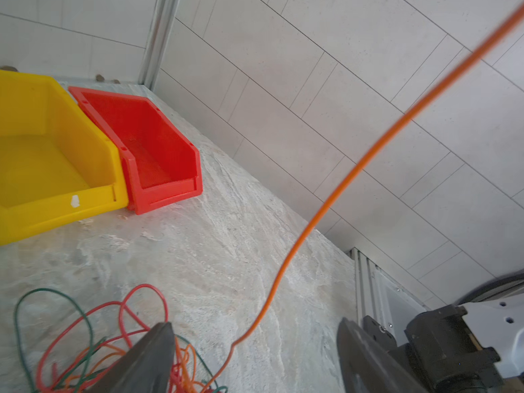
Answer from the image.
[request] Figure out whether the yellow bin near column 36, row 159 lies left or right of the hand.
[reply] Left
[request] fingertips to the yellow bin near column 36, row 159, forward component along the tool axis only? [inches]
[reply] About 8.5 in
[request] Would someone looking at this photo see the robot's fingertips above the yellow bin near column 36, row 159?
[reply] No
